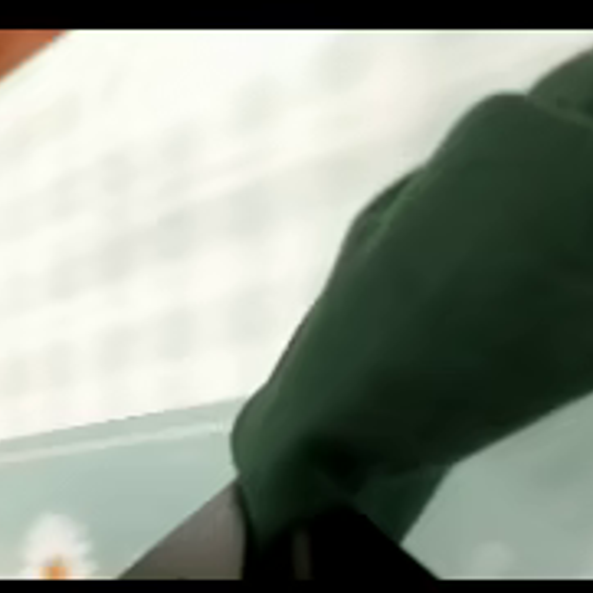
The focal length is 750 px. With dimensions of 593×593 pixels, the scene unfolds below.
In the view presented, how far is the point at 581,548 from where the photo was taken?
0.38m

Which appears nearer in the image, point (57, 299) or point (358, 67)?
point (358, 67)

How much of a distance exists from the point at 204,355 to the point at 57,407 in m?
0.20

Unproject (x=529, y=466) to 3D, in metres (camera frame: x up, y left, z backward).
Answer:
(-0.091, -0.124, -0.401)

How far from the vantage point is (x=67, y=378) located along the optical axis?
0.67 metres

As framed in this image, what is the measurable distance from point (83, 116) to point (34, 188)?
95mm

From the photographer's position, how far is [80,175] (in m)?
0.68

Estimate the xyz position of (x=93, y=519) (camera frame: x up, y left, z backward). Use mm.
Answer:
(-194, 177, -636)

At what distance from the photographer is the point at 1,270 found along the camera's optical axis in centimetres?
74.7

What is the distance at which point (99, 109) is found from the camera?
0.66 metres

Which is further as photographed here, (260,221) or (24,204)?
(24,204)

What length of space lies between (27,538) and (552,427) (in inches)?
20.37

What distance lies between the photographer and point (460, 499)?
1.389 ft

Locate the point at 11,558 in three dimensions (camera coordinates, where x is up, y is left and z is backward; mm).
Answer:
(-256, 278, -710)

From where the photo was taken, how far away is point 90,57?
0.68 m

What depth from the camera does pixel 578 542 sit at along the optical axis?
38.4 cm

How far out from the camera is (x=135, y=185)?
2.054 feet

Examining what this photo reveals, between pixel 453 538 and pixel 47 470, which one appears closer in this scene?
pixel 453 538

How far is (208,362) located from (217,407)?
3.5cm

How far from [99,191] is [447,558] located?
0.42 m

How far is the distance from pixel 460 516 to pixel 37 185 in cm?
50.8
